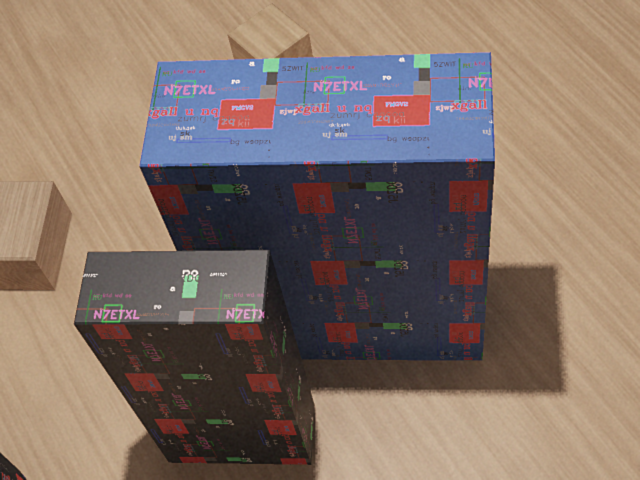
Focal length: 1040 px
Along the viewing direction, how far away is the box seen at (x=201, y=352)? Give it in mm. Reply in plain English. I'd estimate 465 millimetres.
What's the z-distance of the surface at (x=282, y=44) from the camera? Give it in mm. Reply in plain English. About 702 millimetres from the camera.
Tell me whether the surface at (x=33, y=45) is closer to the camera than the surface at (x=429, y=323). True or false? false
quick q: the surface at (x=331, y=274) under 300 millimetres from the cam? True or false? false
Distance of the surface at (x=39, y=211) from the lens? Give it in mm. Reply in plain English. Close to 651 millimetres.
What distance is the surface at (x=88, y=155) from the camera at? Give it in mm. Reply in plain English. Somewhere near 722 millimetres.
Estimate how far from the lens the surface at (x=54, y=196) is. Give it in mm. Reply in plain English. The camera is 665 millimetres from the surface at (x=54, y=196).
